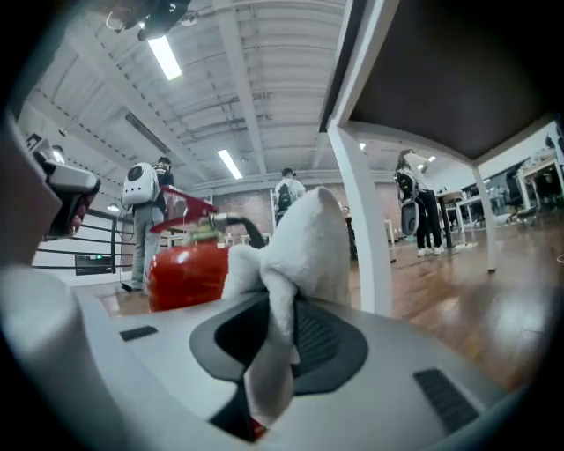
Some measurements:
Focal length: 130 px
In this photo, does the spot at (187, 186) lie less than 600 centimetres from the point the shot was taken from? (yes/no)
Yes.

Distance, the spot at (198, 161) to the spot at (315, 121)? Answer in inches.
130.0 inches.

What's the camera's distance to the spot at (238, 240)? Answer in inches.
162.4 inches.

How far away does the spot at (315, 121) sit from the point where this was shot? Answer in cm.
249.3 centimetres.

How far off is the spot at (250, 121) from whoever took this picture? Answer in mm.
2069 millimetres.

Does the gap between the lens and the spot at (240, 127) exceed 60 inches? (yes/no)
Yes.

